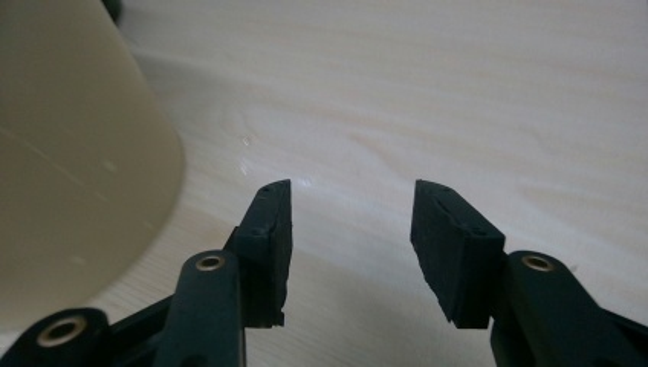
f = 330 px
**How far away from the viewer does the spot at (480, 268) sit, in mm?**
71 mm.

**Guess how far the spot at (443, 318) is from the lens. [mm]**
127 mm.

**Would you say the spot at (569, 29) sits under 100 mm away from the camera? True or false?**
False.

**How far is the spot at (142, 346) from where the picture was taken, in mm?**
60 mm.

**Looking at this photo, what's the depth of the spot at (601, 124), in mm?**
169 mm.

